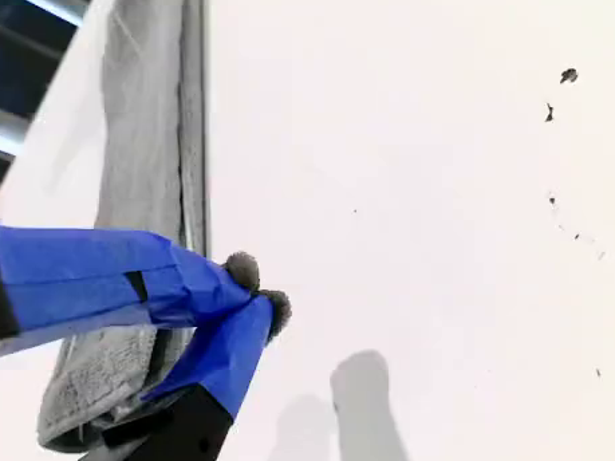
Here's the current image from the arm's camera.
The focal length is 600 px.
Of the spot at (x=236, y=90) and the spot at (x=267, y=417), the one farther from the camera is the spot at (x=236, y=90).
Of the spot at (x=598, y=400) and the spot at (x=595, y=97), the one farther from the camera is the spot at (x=595, y=97).
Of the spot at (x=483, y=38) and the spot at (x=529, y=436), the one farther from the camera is the spot at (x=483, y=38).
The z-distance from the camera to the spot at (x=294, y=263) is 0.20 metres.
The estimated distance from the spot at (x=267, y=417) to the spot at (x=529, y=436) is 0.09 metres.
